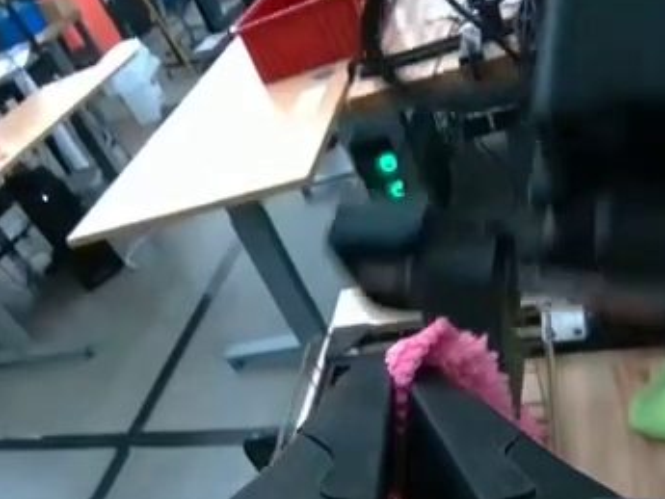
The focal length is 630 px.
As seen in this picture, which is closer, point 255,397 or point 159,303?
point 255,397

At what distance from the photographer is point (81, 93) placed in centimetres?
324.9

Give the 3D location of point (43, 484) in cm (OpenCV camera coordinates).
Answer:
(-109.5, 89.1, 232.0)

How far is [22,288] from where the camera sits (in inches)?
151.46

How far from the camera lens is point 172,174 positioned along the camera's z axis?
1836 mm

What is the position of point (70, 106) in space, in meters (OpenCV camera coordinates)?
(-1.290, -0.699, 3.108)

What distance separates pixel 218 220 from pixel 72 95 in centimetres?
99.6

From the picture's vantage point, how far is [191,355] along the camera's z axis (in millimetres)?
2620

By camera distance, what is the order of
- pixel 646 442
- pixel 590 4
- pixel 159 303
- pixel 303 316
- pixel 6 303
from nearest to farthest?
pixel 590 4 → pixel 646 442 → pixel 303 316 → pixel 159 303 → pixel 6 303

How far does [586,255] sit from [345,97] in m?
1.727

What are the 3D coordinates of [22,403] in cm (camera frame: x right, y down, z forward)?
(-141.4, 70.4, 281.3)

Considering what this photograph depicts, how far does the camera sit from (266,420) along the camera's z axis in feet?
7.026

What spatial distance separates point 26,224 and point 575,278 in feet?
13.203

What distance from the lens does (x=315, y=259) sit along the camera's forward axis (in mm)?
2813

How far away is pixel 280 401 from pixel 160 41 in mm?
4027

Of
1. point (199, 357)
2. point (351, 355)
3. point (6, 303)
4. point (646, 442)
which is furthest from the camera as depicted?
point (6, 303)

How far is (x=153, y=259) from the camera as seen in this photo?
348.2 cm

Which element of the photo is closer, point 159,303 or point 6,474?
point 6,474

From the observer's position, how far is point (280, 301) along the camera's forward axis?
83.71 inches

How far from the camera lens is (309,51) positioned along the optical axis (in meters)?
2.080

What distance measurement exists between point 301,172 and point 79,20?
4.455 m

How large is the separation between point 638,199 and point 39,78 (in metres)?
4.761
